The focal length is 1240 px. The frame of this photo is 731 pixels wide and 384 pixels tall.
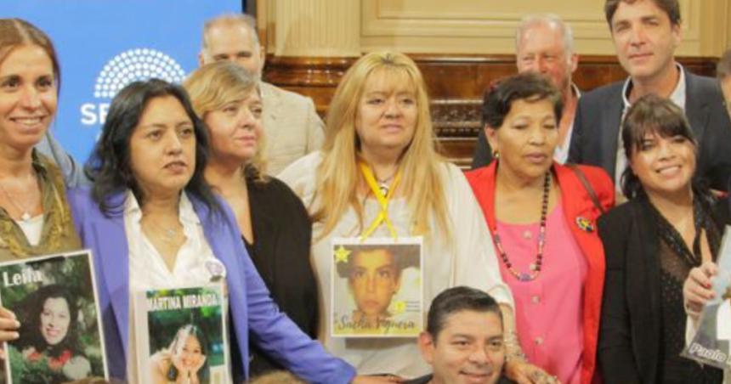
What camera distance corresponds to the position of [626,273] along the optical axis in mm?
3277

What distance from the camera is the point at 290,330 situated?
2.97m

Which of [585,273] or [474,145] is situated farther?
[474,145]

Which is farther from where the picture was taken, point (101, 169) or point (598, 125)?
point (598, 125)

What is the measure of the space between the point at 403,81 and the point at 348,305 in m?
0.60

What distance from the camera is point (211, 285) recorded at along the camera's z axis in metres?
2.65

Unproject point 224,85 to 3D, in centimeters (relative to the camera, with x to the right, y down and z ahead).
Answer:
(-35, -27, 310)

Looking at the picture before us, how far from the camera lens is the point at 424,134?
3.27 m

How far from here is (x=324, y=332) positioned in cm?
322

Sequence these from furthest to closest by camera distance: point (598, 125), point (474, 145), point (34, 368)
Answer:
point (474, 145), point (598, 125), point (34, 368)

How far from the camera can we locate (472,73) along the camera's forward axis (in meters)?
5.58

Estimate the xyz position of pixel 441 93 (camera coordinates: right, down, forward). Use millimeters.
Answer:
(341, -443, 5559)

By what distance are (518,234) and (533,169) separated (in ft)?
0.59

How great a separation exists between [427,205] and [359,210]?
175 mm

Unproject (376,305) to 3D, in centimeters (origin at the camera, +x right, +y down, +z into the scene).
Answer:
(3, 28, 307)

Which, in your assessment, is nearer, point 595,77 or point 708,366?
point 708,366

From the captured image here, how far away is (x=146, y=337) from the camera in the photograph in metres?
2.59

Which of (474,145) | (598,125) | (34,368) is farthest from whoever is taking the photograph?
(474,145)

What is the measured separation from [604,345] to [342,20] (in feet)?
8.28

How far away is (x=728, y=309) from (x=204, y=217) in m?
1.22

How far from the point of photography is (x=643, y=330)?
3.22 meters

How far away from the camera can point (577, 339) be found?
3.28 m

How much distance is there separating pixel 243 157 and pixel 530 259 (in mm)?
809
